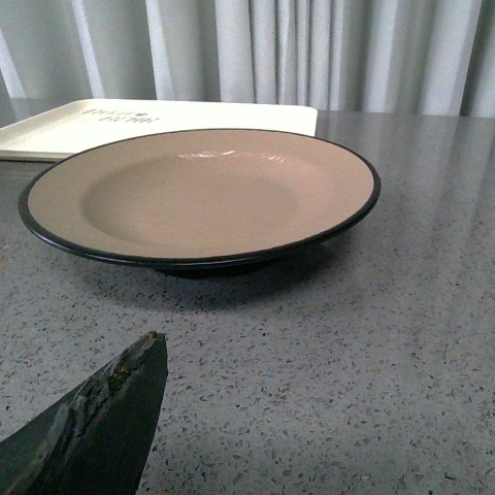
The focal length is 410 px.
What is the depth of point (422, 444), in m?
0.157
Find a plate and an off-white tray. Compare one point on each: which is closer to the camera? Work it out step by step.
Plate: pixel (216, 198), depth ≈ 30.7 cm
Off-white tray: pixel (78, 126), depth ≈ 57.4 cm
Depths: 30.7 < 57.4
Answer: plate
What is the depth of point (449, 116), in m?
0.666
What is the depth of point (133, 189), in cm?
30.2
